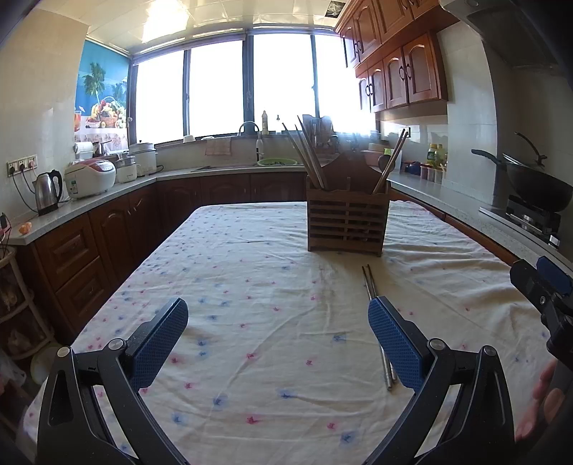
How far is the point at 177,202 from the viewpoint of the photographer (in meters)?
1.493

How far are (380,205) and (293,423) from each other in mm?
339

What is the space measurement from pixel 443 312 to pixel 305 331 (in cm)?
19.2

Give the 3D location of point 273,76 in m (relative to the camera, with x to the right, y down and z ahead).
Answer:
(-0.026, -1.571, 1.782)

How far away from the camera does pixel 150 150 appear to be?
5.354 ft

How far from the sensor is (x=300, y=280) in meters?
0.322

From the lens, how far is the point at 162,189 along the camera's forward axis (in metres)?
1.454

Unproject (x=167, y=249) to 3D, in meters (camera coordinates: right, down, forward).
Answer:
(-0.226, 0.030, 0.425)

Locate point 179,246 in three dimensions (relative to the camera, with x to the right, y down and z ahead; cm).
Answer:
(-20.1, 2.5, 43.5)

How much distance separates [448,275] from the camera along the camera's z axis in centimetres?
29.4

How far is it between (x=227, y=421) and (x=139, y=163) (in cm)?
197.5

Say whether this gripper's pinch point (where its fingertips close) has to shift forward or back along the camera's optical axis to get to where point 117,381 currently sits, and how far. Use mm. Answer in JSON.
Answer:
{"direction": "back", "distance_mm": 89}

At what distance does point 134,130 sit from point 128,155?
32.76 inches

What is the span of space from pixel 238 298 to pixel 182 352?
4.31 inches

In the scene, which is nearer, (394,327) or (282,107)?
(394,327)

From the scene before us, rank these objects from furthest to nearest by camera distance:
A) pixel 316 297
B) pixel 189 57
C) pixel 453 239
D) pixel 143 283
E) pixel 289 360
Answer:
pixel 189 57 > pixel 453 239 > pixel 143 283 > pixel 316 297 > pixel 289 360

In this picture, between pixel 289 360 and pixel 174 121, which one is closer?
pixel 289 360

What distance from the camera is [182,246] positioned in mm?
439

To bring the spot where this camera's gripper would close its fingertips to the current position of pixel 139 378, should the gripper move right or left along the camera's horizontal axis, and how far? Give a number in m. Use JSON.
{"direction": "left", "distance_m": 0.049}

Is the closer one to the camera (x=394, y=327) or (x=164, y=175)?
(x=394, y=327)

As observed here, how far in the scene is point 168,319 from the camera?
8.4cm

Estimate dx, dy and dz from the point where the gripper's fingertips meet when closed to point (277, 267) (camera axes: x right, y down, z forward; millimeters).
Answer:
(3, 18, 227)

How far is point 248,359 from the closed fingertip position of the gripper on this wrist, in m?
0.109

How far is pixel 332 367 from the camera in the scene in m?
0.178

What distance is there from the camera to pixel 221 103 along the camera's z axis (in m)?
1.888

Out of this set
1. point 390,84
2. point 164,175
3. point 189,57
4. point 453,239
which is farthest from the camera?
point 189,57

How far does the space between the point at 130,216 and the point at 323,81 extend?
2079 mm
